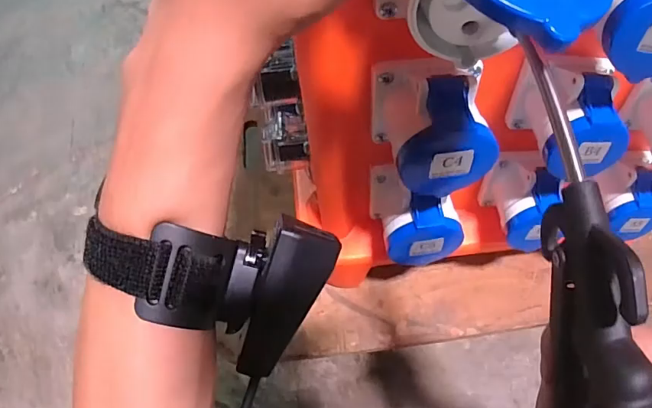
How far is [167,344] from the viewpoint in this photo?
0.539ft

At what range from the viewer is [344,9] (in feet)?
0.813

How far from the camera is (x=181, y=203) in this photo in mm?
157

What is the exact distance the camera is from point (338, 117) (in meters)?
0.325

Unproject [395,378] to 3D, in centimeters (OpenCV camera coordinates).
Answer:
(9.1, 22.5, 57.9)

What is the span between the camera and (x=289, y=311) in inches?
7.82

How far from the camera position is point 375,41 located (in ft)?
0.905

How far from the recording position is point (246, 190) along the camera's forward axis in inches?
24.14

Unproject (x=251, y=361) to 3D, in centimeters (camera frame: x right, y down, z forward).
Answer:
(-3.3, 6.9, 19.8)

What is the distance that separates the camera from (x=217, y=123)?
154 millimetres

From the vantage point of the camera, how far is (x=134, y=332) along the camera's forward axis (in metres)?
0.161
